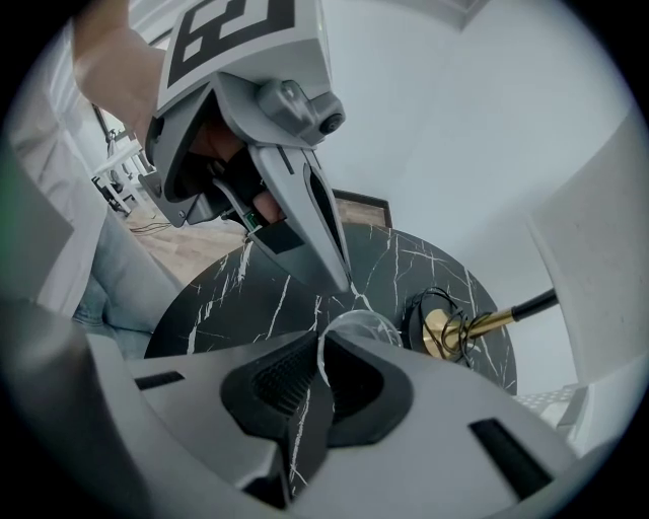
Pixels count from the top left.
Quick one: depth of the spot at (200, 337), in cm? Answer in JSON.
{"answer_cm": 18.2}
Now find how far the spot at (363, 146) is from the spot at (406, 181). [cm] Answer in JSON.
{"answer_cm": 41.9}
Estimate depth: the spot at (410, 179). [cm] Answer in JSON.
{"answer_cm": 97.2}
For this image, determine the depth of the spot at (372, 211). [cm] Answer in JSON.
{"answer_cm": 141.4}
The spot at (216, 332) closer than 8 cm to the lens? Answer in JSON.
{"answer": false}
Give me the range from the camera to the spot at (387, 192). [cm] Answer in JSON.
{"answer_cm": 127.2}
